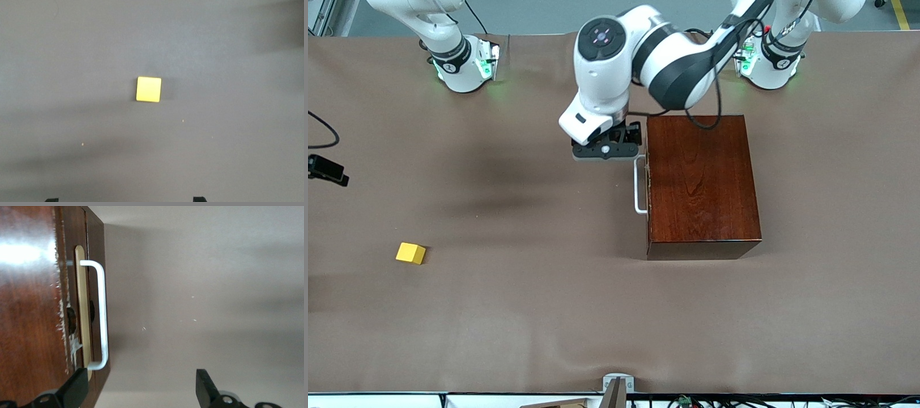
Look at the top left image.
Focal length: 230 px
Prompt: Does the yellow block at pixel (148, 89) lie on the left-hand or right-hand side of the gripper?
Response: Right.

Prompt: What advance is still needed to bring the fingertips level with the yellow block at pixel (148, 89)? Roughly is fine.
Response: 32 cm.

